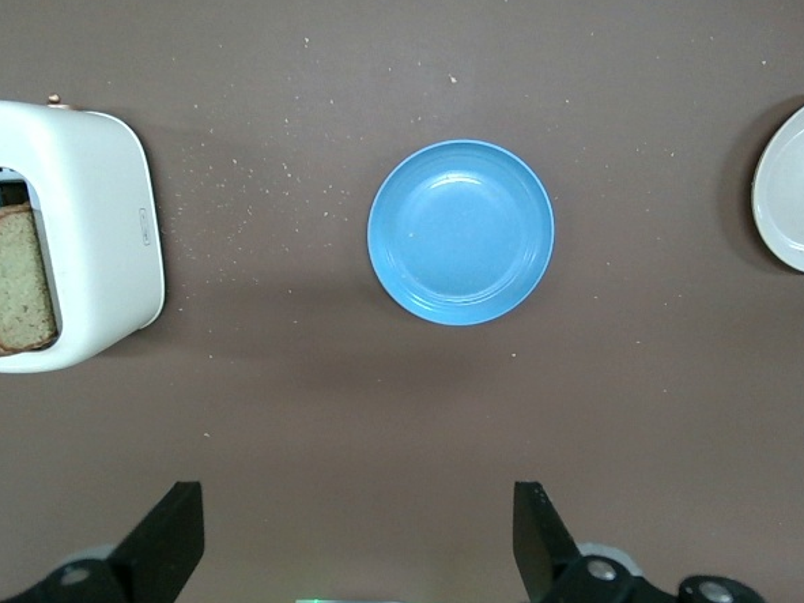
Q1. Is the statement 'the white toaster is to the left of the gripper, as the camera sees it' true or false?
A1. true

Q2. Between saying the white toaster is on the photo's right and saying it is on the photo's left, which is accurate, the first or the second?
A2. the second

